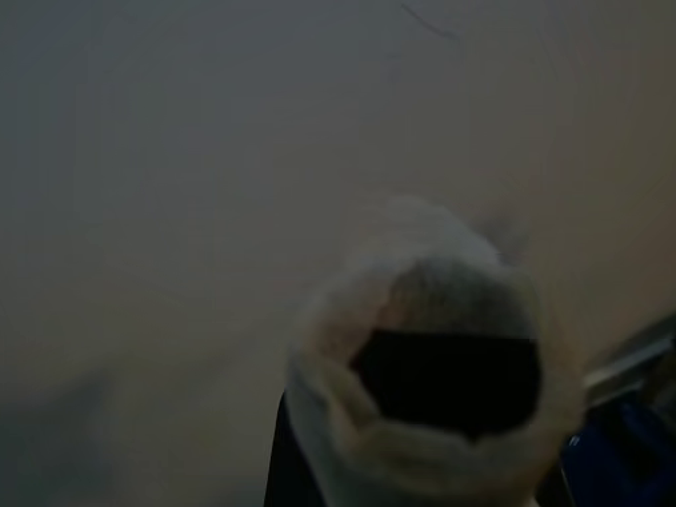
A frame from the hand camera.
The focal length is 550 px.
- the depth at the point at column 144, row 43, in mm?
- That's 251 mm.
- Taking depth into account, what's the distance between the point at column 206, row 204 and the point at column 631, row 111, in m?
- It comes to 0.334 m.
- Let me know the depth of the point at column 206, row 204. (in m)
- Estimated at 0.325 m.
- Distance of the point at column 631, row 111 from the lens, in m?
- Approximately 0.413 m.
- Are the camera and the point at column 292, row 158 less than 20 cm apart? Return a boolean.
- False
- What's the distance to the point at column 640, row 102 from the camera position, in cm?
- 41.0 cm from the camera.
